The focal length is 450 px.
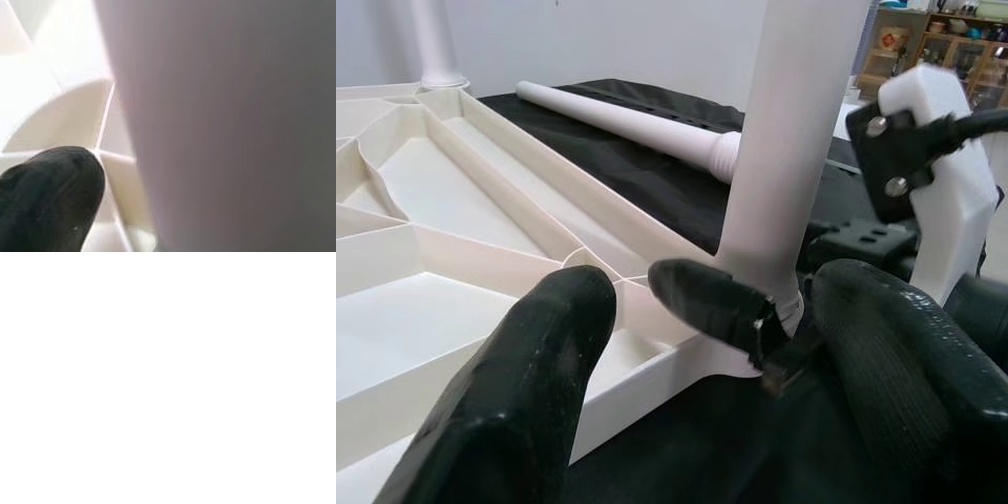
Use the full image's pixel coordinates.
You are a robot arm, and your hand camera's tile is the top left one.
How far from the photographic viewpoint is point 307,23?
0.04 meters

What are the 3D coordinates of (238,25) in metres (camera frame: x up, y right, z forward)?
(0.010, 0.007, 0.045)

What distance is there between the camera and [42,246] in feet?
0.23

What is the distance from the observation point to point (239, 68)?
0.05m

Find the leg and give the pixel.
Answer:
(280, 74)

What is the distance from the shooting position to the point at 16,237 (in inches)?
2.60

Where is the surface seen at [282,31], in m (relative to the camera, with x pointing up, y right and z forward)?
(0.010, 0.011, 0.045)

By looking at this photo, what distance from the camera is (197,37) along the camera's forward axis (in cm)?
4.8

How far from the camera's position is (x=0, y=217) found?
6.8cm

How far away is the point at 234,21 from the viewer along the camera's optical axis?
45 mm

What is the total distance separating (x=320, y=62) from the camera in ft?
0.16
